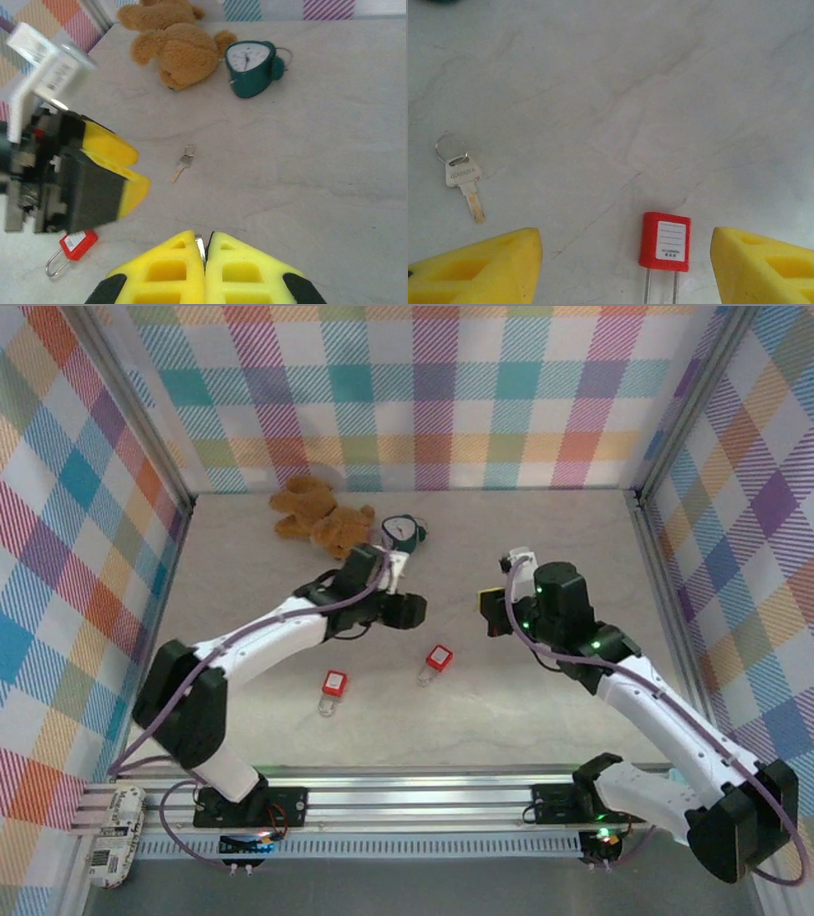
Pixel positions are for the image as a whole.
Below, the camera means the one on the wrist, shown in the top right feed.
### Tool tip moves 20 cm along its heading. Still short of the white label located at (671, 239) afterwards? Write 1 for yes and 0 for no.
0

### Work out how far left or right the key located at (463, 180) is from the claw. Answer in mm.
120 mm to the left.

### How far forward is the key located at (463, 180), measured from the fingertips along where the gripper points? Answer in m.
0.098 m.

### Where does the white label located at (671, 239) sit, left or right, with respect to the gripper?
Right.

